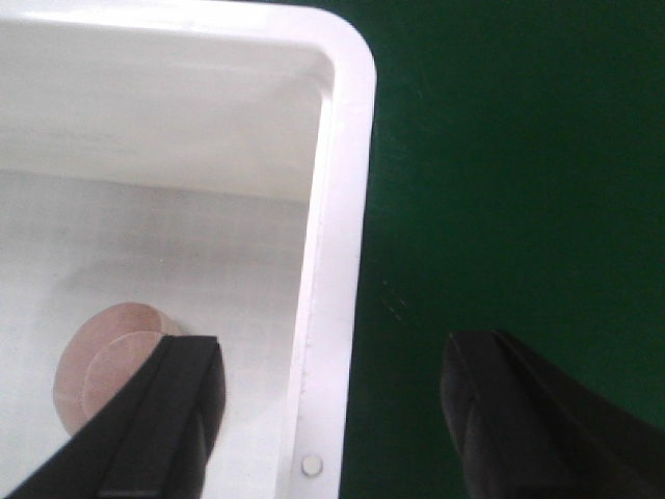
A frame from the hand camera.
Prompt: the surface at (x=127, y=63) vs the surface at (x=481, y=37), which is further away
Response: the surface at (x=481, y=37)

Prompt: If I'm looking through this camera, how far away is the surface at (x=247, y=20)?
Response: ~17.1 cm

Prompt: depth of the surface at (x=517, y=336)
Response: ~36.4 cm

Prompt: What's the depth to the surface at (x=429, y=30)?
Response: ~42.0 cm

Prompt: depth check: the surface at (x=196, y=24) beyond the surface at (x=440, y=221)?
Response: no

